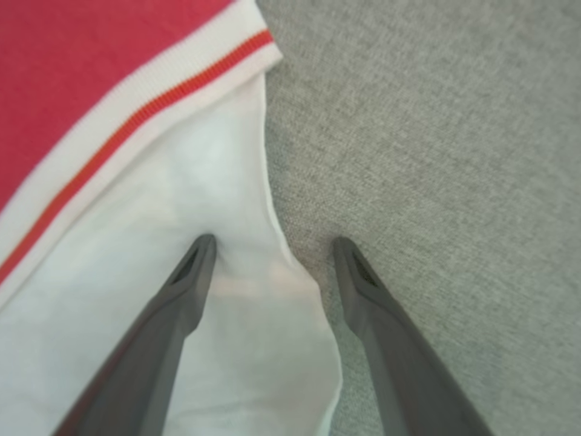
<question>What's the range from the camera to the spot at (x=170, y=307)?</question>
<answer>7.2cm</answer>
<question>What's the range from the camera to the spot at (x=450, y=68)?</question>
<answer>8.4cm</answer>
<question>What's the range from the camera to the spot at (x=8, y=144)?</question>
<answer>7.9cm</answer>
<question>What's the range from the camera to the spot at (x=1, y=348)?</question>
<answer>9.6cm</answer>
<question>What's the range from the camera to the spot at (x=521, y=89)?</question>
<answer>8.8cm</answer>
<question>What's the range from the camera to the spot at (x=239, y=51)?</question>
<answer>7.3cm</answer>
